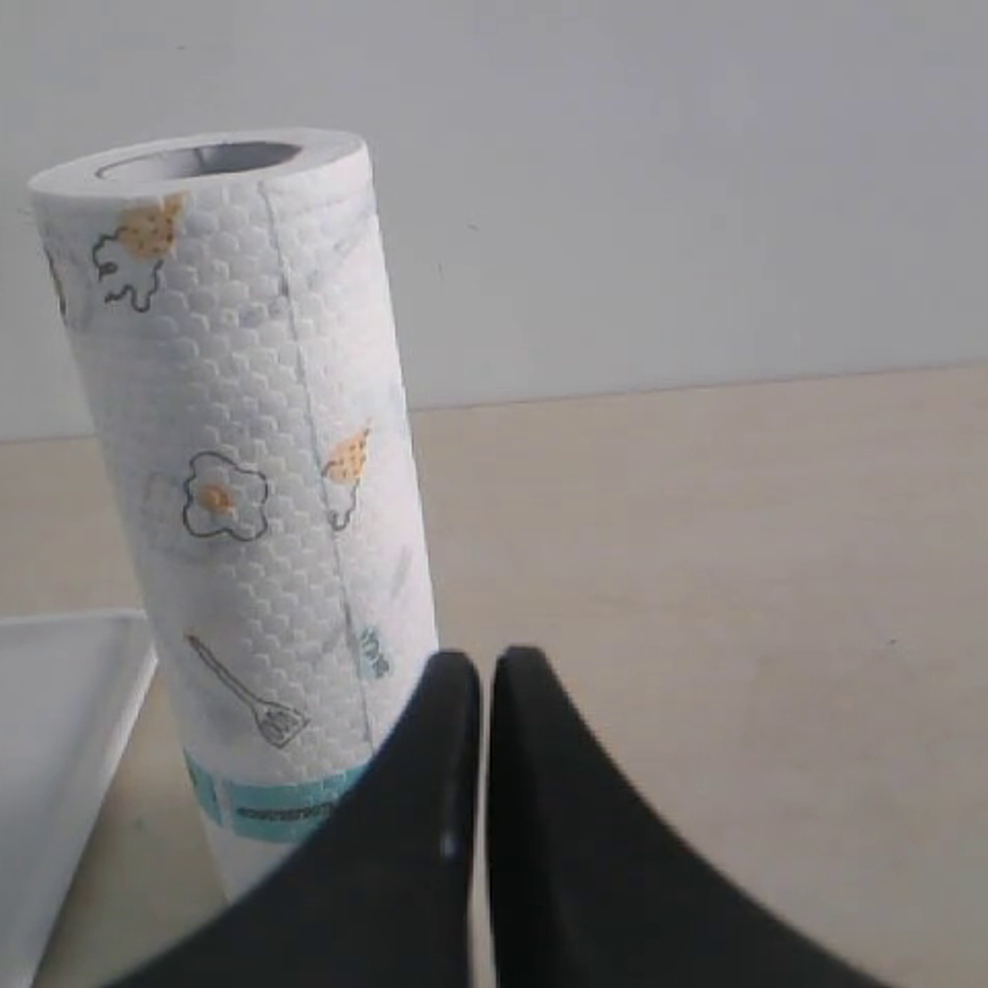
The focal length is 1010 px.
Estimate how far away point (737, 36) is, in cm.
59.7
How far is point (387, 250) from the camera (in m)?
0.66
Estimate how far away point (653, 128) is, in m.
0.62
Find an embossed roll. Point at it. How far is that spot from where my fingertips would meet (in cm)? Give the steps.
Where the fingertips would meet: at (488, 720), depth ≈ 12.0 cm
Embossed roll: at (219, 268), depth ≈ 22.2 cm
Forward = object depth - fingertip depth = 22.2 - 12.0 = 10.2 cm
Right of the fingertips ≈ -5.9 cm
Down from the fingertips ≈ -7.2 cm
Distance = √(forward² + right² + down²) = √(10.2² + (-5.9)² + (-7.2)²) = 13.8 cm
